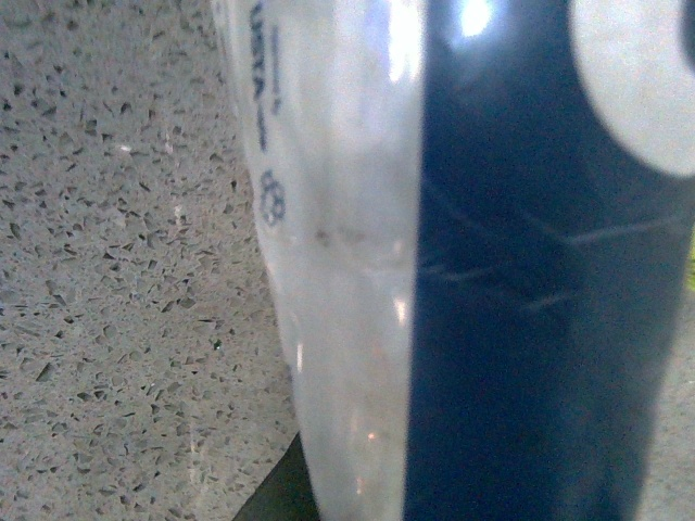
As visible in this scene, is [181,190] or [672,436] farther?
[672,436]

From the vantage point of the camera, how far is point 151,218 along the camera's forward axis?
102 millimetres

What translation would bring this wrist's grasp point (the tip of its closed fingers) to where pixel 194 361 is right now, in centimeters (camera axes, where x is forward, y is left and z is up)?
(1.2, 4.8, -0.3)

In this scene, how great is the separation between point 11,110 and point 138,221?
1.28 inches

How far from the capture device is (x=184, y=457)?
115mm

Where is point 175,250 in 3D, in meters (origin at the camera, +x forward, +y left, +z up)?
(0.106, 0.042, 0.004)

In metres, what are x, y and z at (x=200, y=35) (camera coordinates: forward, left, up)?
(0.102, 0.035, 0.055)

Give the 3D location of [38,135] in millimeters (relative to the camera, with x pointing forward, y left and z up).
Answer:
(91, 66, 28)

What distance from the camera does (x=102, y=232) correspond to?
9.9cm

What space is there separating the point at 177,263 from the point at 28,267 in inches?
1.20

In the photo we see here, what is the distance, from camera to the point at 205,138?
0.105 meters

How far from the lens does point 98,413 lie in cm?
10.4

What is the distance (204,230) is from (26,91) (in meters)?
0.046

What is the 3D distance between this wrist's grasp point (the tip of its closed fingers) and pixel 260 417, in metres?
0.044

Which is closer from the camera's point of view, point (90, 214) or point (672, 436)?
point (90, 214)

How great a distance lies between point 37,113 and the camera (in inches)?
3.56

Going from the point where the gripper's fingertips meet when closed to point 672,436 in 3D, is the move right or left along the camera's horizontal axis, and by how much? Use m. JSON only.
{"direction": "right", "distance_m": 0.159}

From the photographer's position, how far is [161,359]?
10.9 centimetres

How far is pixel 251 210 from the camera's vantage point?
11.2 centimetres

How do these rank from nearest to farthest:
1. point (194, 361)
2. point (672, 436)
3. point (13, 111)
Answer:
point (13, 111)
point (194, 361)
point (672, 436)

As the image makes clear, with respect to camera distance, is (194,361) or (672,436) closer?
(194,361)

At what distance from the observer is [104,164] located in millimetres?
97

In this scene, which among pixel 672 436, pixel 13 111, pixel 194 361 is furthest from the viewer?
pixel 672 436

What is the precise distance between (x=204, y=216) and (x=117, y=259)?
0.88 inches

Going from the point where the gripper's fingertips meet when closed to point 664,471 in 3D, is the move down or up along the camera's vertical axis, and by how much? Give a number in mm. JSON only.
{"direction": "down", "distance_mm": 84}

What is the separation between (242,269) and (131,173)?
1.36 inches

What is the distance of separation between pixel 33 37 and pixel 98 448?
94 mm
